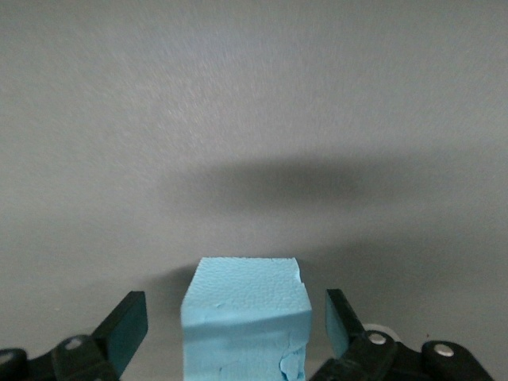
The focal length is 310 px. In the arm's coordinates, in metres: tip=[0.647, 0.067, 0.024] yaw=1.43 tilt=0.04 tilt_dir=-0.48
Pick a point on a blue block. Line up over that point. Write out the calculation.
Blue block: pixel (246, 305)
Spot straight below the gripper: (237, 310)
Offset right in the image ≈ 0.006 m
Offset up in the image ≈ 0.016 m
Image right, in the arm's axes = (cos(yaw), sin(yaw)) = (cos(1.43), sin(1.43)) = (0.140, 0.990)
Image up, in the arm's axes = (-sin(yaw), cos(yaw)) = (-0.990, 0.140)
Move = offset right · image right + offset up · image up = 0.006 · (0.140, 0.990) + 0.016 · (-0.990, 0.140) = (-0.015, 0.008) m
Target = tip + move = (0.647, 0.067) + (-0.015, 0.008) = (0.632, 0.075) m
Distance to move = √((-0.015)² + 0.008²) = 0.017 m
Lined up before the move (within 0.02 m)? 0.017 < 0.02, so yes
